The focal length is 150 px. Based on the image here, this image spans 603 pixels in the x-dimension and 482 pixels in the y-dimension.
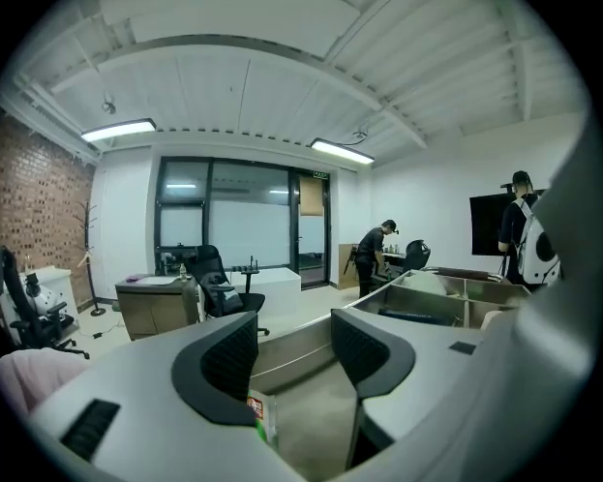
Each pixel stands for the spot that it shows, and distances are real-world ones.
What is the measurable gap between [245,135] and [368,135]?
2.326 metres

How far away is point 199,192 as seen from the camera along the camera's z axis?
233.0cm

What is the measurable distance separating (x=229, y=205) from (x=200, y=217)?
1.939ft

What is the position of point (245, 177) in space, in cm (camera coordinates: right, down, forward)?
(-114.3, -129.6, 272.9)

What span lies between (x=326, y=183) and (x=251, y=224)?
84.03 inches

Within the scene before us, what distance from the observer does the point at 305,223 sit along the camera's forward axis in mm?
3328

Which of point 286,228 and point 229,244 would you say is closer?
point 229,244

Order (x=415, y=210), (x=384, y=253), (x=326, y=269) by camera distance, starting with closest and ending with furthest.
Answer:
(x=415, y=210), (x=384, y=253), (x=326, y=269)

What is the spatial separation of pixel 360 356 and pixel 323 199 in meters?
3.676

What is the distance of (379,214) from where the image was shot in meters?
3.457

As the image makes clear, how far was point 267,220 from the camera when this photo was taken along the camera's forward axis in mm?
2978

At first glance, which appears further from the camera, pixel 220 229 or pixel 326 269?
pixel 326 269

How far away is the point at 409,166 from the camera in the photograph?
8.602ft

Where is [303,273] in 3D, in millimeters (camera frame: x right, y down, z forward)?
(46, 754, 3351)

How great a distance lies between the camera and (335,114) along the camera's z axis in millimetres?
1818

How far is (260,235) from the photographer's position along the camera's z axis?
2.921m

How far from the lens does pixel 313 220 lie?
11.238 ft
